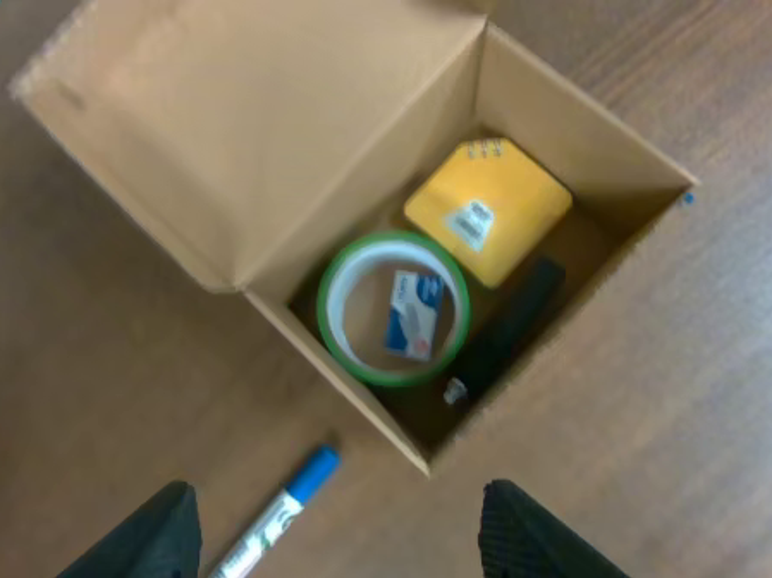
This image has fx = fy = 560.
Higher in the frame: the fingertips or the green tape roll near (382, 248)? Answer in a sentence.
The green tape roll near (382, 248) is higher in the frame.
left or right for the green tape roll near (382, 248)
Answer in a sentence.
Aligning the TCP with the green tape roll near (382, 248) requires a shift to the right.
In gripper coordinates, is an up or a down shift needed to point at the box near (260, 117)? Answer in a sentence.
In the gripper frame, pointing straight at the box near (260, 117) requires the gripper to move up.
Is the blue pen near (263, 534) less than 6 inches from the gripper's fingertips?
No.
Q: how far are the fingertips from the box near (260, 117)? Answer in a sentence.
The gap between the jaw tips and the box near (260, 117) is about 24.3 centimetres.
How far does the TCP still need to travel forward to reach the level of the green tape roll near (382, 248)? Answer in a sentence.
Only counting the approach direction, the green tape roll near (382, 248) is forward of the fingertip plane by 25.1 centimetres.
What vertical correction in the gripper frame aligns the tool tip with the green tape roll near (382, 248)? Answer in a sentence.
The up/down offset of the green tape roll near (382, 248) from the tool axis, in the gripper's own frame, is 4.3 centimetres down.
